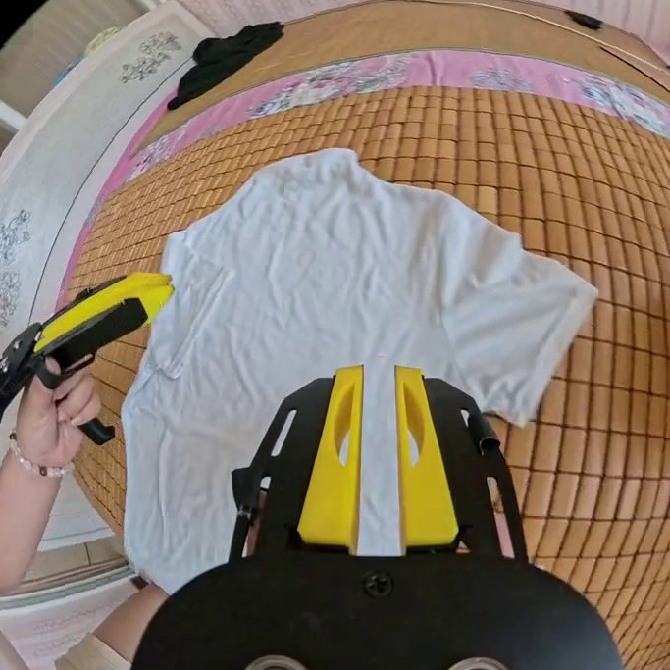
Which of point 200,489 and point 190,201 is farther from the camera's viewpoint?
point 190,201

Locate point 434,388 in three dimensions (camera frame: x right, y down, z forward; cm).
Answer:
(3.6, 1.9, 9.4)

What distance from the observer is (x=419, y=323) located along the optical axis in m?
0.215

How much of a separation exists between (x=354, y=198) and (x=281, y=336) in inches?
6.15

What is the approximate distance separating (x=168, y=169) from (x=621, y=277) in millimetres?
773

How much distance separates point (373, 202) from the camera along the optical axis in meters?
0.256

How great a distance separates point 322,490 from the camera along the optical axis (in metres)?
0.064

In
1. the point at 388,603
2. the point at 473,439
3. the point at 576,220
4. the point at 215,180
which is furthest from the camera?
the point at 215,180

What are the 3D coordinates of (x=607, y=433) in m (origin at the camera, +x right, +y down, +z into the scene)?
(0.214, 0.072, 0.137)

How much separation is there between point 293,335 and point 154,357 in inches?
8.63

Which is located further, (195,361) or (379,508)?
(195,361)

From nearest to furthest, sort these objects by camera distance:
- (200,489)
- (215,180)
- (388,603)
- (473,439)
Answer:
(388,603)
(473,439)
(200,489)
(215,180)

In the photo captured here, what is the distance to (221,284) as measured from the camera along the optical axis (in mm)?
317

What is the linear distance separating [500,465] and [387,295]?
0.602ft

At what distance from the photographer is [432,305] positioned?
0.698ft

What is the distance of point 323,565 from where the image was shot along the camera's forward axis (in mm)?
43

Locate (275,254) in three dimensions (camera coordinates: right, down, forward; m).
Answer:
(-0.066, -0.087, 0.293)

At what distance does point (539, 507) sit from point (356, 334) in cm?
21.1

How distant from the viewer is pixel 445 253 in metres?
0.215

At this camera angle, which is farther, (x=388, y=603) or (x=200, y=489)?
(x=200, y=489)

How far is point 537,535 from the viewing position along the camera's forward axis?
13.9 cm

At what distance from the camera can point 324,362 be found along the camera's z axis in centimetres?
24.1

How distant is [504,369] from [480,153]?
236 mm
